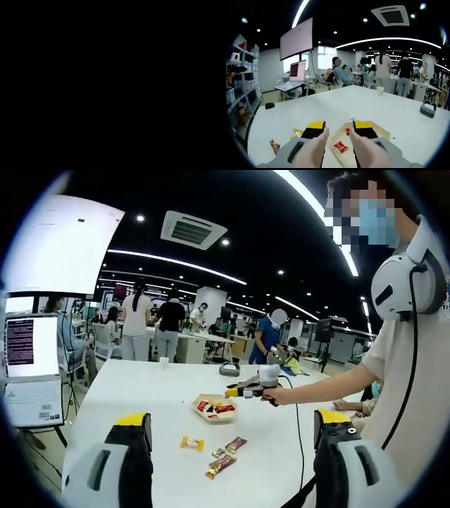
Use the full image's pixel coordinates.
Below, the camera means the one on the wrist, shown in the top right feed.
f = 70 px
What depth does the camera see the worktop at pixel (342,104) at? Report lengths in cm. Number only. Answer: 50
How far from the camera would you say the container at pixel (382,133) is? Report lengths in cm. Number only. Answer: 21
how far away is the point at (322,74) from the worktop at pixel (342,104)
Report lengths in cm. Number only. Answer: 466
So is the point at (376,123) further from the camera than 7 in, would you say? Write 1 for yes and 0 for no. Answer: 1
